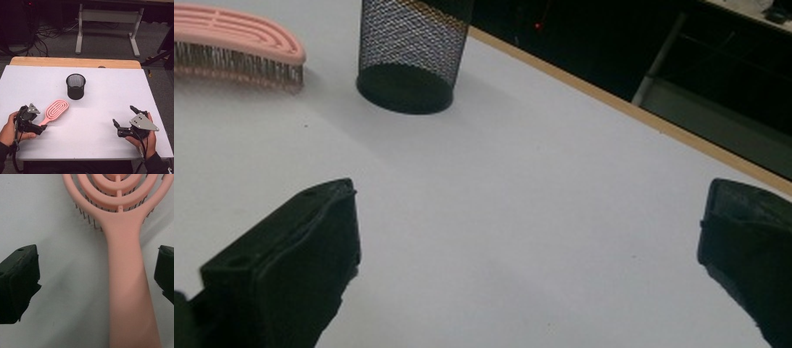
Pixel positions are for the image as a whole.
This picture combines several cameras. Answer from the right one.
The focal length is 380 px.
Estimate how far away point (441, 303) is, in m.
0.177
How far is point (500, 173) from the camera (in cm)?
27.2
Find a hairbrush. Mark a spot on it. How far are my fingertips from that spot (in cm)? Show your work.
Where the fingertips would meet: at (526, 190), depth ≈ 11.2 cm
Hairbrush: at (214, 39), depth ≈ 25.3 cm
Forward = object depth - fingertip depth = 25.3 - 11.2 = 14.1 cm
Right of the fingertips ≈ -19.9 cm
Down from the fingertips ≈ -9.4 cm
Total distance = sqrt(forward^2 + right^2 + down^2) = sqrt(14.1^2 + (-19.9)^2 + (-9.4)^2) = 26.1 cm
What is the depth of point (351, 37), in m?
0.396
